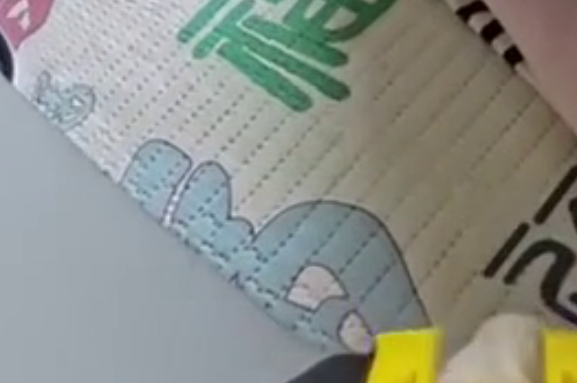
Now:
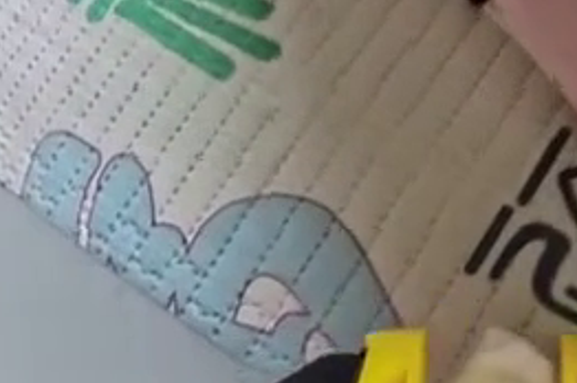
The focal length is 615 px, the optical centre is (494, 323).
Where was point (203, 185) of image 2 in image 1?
[274, 191]
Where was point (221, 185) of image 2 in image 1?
[289, 191]
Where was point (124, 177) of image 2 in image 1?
[209, 179]
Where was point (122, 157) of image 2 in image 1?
[209, 164]
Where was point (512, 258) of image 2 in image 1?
[524, 266]
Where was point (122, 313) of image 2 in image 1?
[192, 285]
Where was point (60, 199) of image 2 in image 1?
[152, 193]
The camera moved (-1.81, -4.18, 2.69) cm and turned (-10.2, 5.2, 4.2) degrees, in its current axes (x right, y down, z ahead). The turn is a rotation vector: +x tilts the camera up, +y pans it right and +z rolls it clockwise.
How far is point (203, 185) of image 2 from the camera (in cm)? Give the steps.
Match in image 1: (274, 191)
Lens distortion: too large to triangulate
Estimated depth ≈ 19.3 cm
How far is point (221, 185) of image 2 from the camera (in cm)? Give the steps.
Match in image 1: (289, 191)
Lens distortion: too large to triangulate
Estimated depth ≈ 19.4 cm
